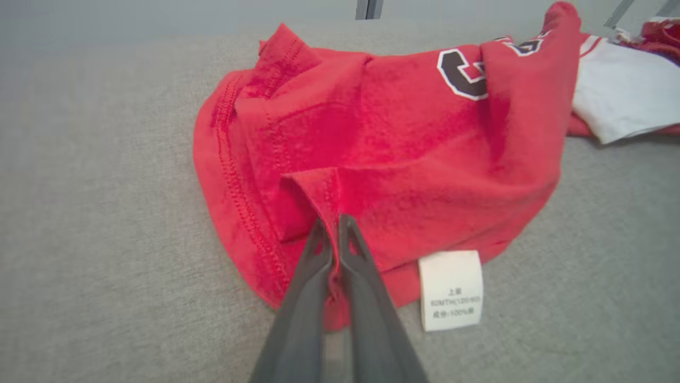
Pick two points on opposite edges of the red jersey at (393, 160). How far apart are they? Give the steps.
Physical size ≈ 18.1 cm
Endpoints: (198, 176), (562, 147)
Apparent size = √((562 − 198)² + (176 − 147)²) = 365 px
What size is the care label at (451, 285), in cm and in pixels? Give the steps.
Physical size ≈ 3.2 cm
Endpoints: (449, 251), (454, 328)
Apparent size = √((454 − 449)² + (328 − 251)²) = 77 px
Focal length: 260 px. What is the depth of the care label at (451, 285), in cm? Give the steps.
Depth = focal length × physical size / apparent size = 260 × 3.2 / 77 = 10.8 cm
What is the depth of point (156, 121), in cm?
16.2
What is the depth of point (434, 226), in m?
0.11
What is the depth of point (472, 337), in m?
0.11
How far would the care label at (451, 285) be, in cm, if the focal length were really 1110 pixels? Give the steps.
Depth = focal length × physical size / apparent size = 1110 × 3.2 / 77 = 46.1 cm
